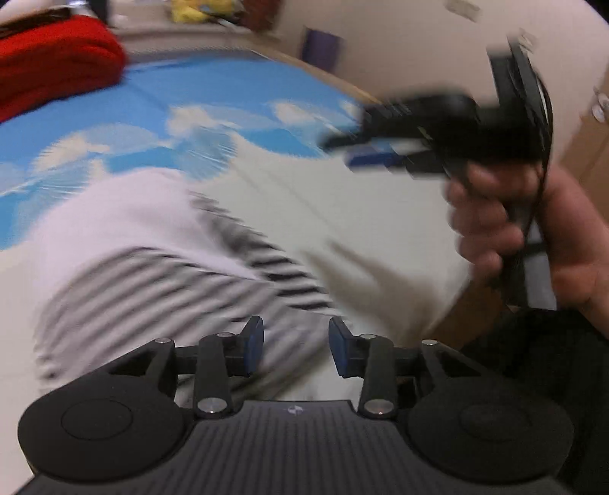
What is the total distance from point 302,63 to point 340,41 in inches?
13.00

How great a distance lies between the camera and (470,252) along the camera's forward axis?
0.175 m

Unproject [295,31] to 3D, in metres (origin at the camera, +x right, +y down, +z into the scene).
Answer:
(-0.019, -1.238, 1.195)

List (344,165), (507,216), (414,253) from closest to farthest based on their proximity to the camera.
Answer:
(507,216)
(414,253)
(344,165)

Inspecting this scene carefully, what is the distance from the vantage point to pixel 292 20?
3.807 feet

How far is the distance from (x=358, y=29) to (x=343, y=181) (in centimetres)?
118.8

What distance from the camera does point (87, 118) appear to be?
0.464 meters

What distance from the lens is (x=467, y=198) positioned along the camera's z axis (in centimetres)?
16.8

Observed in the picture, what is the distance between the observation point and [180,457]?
4.1cm

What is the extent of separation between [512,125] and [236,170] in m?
0.401

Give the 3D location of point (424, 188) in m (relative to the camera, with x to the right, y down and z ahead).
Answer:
(0.298, -0.160, 0.609)

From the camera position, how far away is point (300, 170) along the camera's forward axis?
495 mm

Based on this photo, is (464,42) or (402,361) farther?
(464,42)

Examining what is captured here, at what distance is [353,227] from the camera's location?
42.7 cm

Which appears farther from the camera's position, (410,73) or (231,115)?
(410,73)

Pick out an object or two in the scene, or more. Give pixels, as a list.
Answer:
- striped garment (183, 282)

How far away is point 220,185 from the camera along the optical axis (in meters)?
0.409

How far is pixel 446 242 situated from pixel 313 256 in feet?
0.954
